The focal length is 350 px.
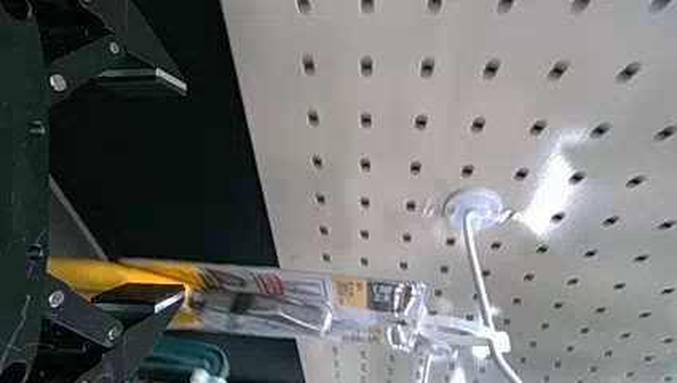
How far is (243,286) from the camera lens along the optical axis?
16.1 centimetres

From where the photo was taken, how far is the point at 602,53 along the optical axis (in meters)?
0.149

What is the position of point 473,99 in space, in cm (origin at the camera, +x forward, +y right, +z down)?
(17.1, 6.7, -4.5)

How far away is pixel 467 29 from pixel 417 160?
2.82 inches

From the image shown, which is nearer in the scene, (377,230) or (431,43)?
(431,43)

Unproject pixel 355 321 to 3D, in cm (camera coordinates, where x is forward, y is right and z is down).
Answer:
(17.0, 0.8, 6.5)

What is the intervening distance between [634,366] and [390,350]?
0.670 feet

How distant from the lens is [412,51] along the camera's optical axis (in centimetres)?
16.1

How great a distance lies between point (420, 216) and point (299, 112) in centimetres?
10.1

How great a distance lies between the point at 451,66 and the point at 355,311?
0.125m

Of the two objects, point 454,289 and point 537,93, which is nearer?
point 537,93

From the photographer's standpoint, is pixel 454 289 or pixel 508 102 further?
pixel 454 289

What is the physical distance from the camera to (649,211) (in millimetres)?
193

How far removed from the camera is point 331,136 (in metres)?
0.197

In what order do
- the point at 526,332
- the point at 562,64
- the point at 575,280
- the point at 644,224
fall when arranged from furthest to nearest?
the point at 526,332
the point at 575,280
the point at 644,224
the point at 562,64

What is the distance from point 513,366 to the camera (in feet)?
1.050

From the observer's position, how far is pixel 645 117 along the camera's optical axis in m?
0.163

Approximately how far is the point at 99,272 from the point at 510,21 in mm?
219

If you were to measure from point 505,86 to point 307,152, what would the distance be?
110 mm

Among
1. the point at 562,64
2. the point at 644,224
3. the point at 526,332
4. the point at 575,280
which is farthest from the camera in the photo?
the point at 526,332

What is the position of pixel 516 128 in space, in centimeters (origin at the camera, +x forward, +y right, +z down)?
(17.6, 9.1, -3.2)

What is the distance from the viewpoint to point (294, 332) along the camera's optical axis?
0.176 metres

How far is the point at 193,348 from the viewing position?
205mm
